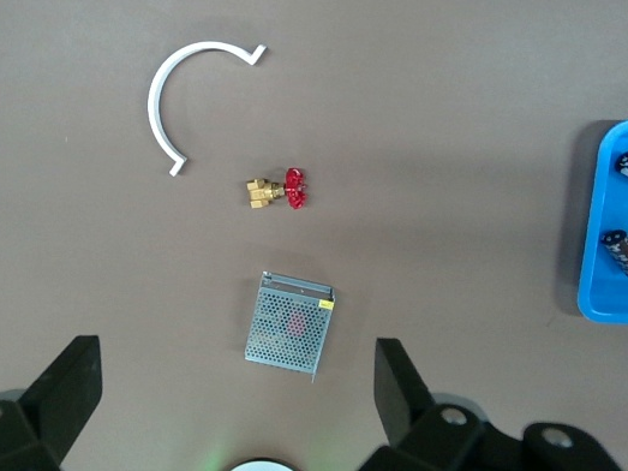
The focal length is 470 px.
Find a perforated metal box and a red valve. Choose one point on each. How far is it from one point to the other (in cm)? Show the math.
Perforated metal box: pixel (293, 308), depth: about 61.5 cm
Red valve: pixel (295, 185), depth: about 57.7 cm
Gap in the image plane: about 16.2 cm
Depth gap = 61.5 - 57.7 = 3.8 cm
Straight-line distance = sqrt(gap in the image plane^2 + depth gap^2) = sqrt(16.2^2 + 3.8^2) = 16.6 cm
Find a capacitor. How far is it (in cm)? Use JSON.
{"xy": [616, 242], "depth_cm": 58.7}
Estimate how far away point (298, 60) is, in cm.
58.7
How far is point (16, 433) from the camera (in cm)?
9.8
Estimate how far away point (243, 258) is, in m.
0.64
